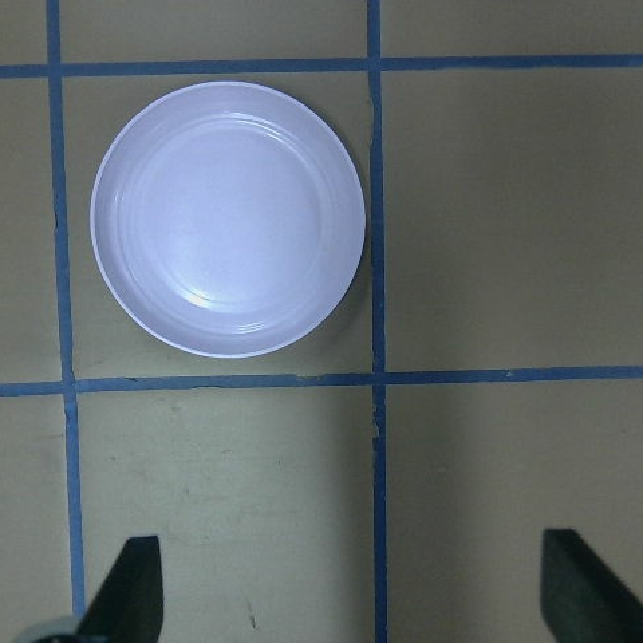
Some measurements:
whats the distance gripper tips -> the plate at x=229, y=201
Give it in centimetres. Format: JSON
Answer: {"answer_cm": 35.4}
